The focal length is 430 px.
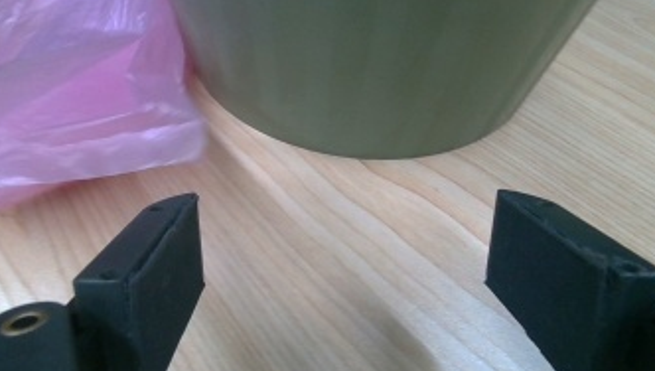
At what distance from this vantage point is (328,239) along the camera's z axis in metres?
0.14

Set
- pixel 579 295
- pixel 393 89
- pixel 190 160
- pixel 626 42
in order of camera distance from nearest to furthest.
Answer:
pixel 579 295 < pixel 393 89 < pixel 190 160 < pixel 626 42

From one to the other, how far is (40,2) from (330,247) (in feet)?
0.50

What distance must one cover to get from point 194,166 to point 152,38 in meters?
0.05

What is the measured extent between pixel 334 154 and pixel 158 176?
6.5cm

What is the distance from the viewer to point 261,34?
0.416 feet

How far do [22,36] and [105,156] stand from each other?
0.268 ft

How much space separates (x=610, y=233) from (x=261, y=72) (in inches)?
5.17

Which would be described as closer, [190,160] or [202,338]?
[202,338]

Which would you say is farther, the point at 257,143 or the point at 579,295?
the point at 257,143

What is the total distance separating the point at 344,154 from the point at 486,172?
54 millimetres

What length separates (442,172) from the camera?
162mm

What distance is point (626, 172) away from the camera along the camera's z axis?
0.17 metres

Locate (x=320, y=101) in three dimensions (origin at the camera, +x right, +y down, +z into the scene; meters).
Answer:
(-0.002, -0.027, 0.141)

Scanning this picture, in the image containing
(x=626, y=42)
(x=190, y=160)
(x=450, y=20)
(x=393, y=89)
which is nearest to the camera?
(x=450, y=20)

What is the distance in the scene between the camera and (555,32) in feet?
0.44

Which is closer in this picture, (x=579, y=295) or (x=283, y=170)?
(x=579, y=295)

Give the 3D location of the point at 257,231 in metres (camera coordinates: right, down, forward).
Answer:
(-0.023, 0.015, 0.141)

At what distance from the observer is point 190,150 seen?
14.3 centimetres

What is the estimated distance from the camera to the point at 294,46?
0.412ft

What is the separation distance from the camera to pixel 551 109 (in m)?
0.19

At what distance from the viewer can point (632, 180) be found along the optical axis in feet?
0.55

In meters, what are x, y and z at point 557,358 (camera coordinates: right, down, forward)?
(0.041, 0.031, 0.077)
